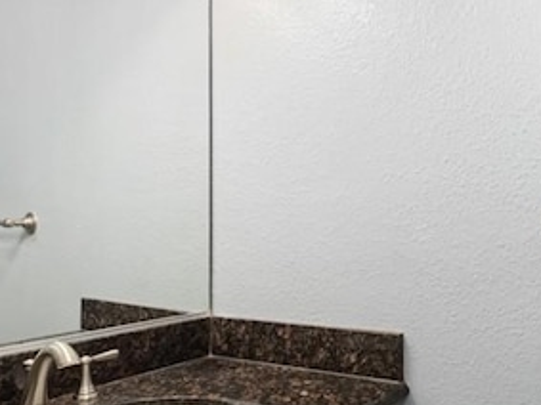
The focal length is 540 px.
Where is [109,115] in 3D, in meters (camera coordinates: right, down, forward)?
(-0.33, -0.18, 1.26)

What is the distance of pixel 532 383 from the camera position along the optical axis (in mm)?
869

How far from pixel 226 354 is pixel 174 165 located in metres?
0.46

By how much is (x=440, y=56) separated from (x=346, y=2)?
24cm

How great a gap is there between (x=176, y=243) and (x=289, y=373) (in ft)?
1.34

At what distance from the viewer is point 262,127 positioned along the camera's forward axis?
1.24 metres

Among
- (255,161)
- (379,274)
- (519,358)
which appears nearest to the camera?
(519,358)

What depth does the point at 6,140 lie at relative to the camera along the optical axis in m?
1.12

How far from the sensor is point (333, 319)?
111cm

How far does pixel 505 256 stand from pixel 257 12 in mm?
767

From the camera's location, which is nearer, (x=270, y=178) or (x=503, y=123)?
(x=503, y=123)

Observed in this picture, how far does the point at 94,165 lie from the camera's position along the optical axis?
4.08 feet

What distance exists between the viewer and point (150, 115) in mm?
1312

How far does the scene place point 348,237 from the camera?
3.60 feet

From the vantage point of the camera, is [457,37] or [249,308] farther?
[249,308]

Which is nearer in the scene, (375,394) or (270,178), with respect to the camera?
(375,394)

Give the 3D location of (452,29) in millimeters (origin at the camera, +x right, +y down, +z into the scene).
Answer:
(340, -321, 988)

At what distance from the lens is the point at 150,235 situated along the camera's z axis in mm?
1304

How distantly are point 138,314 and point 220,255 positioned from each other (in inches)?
8.7

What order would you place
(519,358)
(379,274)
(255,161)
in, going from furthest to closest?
1. (255,161)
2. (379,274)
3. (519,358)

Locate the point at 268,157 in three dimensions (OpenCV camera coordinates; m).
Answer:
(0.00, -0.10, 1.23)

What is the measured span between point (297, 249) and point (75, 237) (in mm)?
454

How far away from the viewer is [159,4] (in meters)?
1.33
